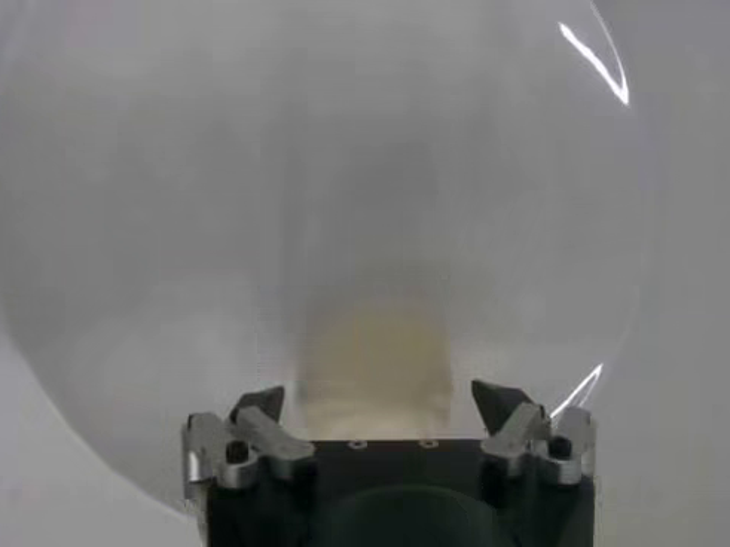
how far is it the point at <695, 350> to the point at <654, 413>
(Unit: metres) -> They're about 0.050 metres apart.
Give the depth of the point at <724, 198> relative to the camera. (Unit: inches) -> It's roughly 12.4 inches from the lens.
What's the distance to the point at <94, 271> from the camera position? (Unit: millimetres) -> Maybe 209 millimetres.
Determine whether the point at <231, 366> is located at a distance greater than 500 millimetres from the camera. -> No.
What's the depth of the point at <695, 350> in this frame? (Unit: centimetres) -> It's 31.9 centimetres away.
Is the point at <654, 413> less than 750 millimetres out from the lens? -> Yes.
